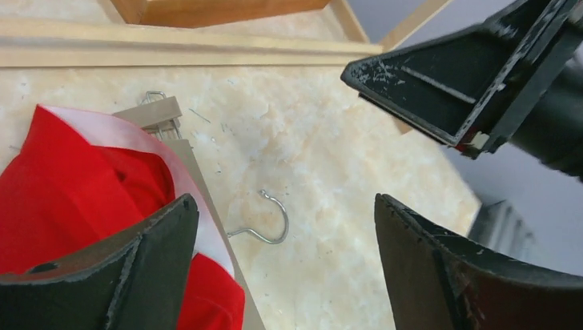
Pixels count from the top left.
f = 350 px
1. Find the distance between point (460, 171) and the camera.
I'd say 0.65 meters.
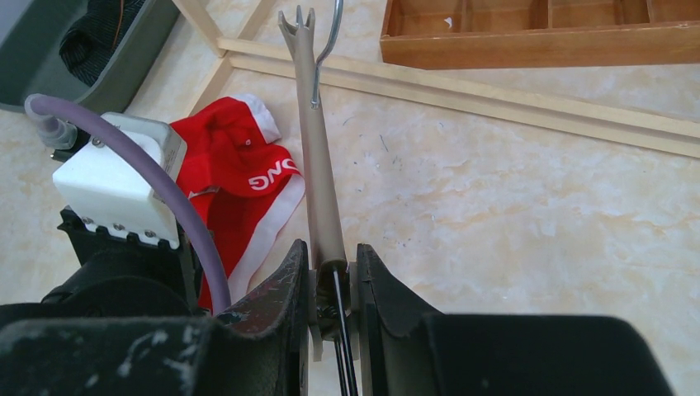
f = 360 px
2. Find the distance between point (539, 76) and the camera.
I'd say 0.39 meters.
